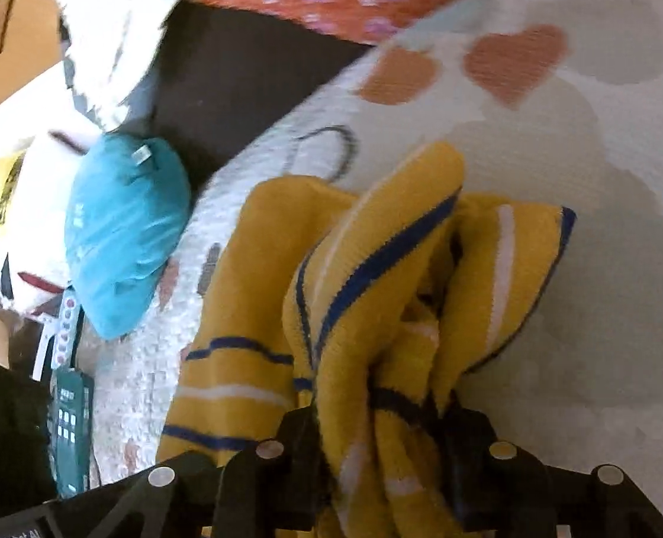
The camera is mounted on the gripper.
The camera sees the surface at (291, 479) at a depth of 6.7cm.
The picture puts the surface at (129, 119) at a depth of 52.0cm.
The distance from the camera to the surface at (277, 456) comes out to 7.1cm.
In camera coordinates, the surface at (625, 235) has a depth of 13.2cm.
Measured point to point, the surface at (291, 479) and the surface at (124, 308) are 61.6cm apart.
